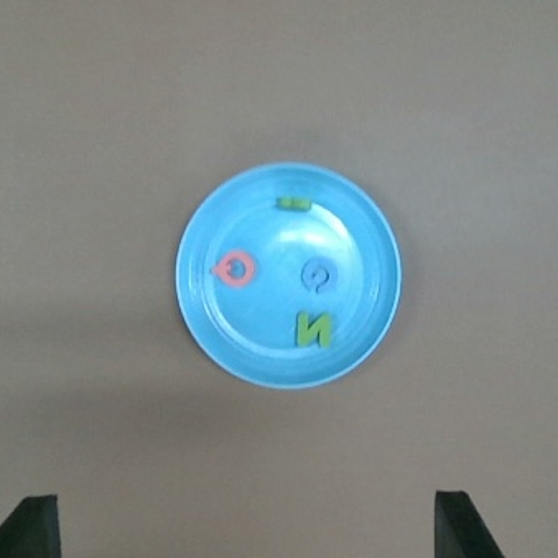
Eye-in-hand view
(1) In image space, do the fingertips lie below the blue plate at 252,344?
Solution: yes
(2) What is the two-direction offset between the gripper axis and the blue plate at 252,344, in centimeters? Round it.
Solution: left: 2 / down: 5
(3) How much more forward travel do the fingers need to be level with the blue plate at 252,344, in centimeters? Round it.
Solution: 41
